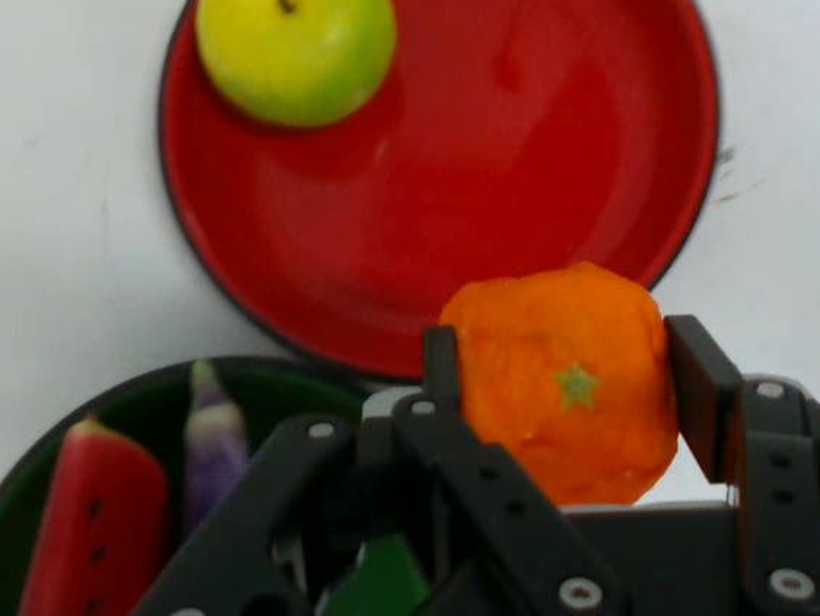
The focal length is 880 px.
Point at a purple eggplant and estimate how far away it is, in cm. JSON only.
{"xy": [216, 429], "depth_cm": 33.7}
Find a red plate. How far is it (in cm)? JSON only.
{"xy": [537, 135], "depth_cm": 39.9}
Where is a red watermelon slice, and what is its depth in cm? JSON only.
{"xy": [102, 543], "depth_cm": 31.0}
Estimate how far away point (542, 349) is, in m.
0.18
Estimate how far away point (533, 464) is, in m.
0.17
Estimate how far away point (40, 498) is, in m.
0.35
